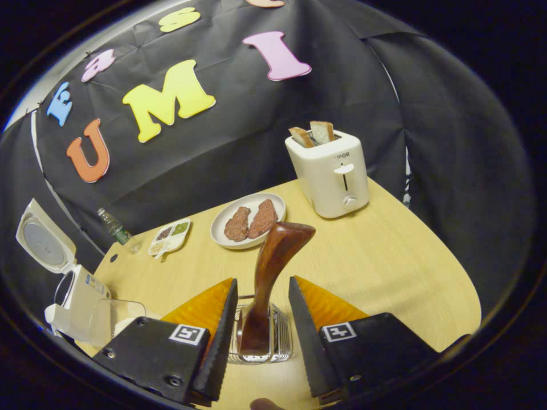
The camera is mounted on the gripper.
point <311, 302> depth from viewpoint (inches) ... 4.0
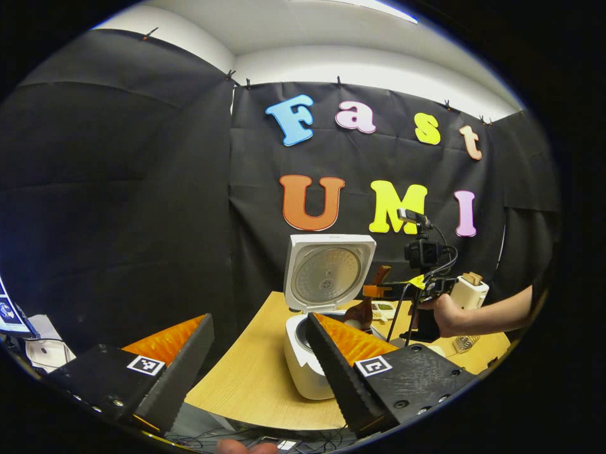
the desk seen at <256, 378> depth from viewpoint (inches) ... 13.7
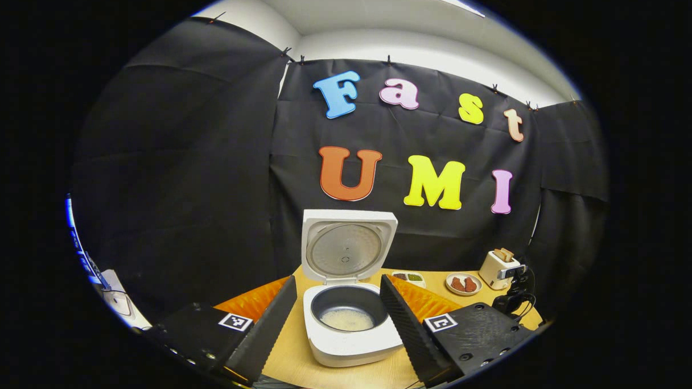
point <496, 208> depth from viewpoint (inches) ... 30.3
